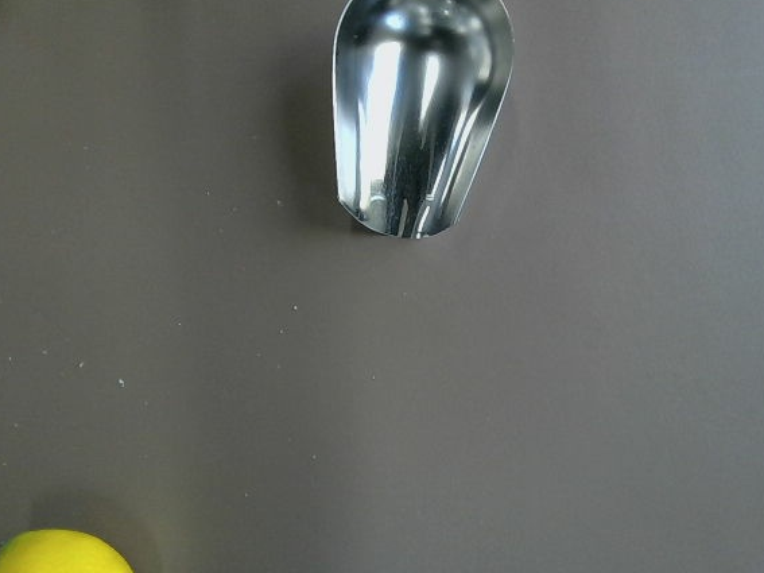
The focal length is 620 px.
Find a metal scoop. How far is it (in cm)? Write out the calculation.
Pixel: (425, 37)
Edge pixels: (333, 77), (506, 85)
Size in the image = sqrt((506 - 333)^2 + (85 - 77)^2) = 173 px
Physical size ≈ 9.4 cm
Distance = focal length * physical size / size in the image = 620 * 9.4 / 173 = 33.7 cm
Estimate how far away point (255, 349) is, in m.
0.367
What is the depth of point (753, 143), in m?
0.360
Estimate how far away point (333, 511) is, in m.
0.359
